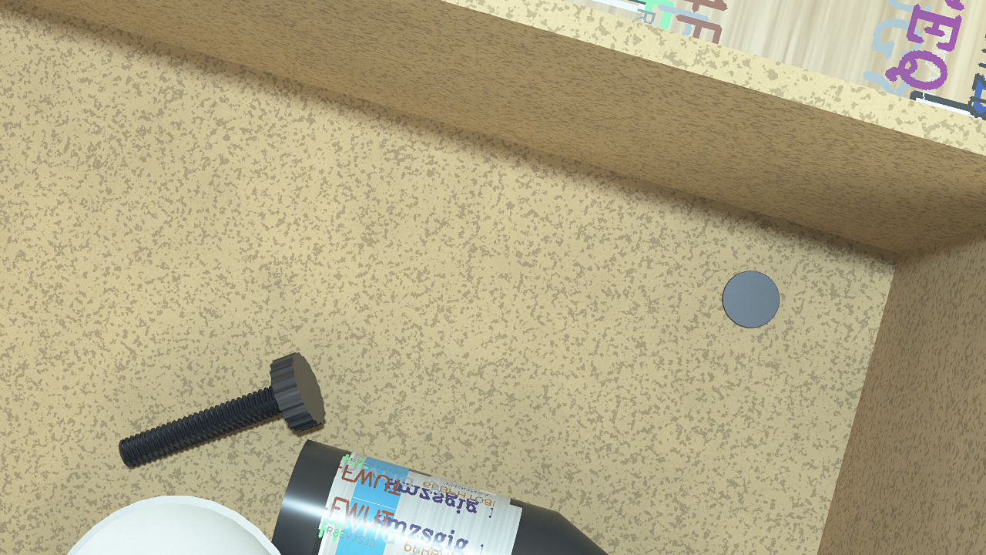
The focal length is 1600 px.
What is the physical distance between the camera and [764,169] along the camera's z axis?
521 mm

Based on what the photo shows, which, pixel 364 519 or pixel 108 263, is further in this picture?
pixel 108 263

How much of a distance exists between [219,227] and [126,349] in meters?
0.059

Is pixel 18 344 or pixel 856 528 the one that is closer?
pixel 856 528

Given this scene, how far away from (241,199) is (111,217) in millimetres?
51

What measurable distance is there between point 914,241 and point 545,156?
0.472ft

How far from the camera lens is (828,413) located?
0.620 m

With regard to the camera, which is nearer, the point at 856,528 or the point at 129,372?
the point at 856,528

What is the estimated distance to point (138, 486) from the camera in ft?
2.028

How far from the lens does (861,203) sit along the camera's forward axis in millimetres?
533

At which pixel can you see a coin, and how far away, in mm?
(750, 299), 620 mm

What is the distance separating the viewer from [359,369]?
2.037 ft

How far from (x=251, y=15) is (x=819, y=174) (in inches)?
7.37

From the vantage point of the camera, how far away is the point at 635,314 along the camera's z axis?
62.2 cm

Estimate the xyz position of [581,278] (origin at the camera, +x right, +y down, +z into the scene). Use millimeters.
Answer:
(35, 0, 623)

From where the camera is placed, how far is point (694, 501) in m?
0.618

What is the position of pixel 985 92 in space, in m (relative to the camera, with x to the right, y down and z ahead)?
(0.194, -0.073, 0.630)

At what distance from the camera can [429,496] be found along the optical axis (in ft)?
1.890
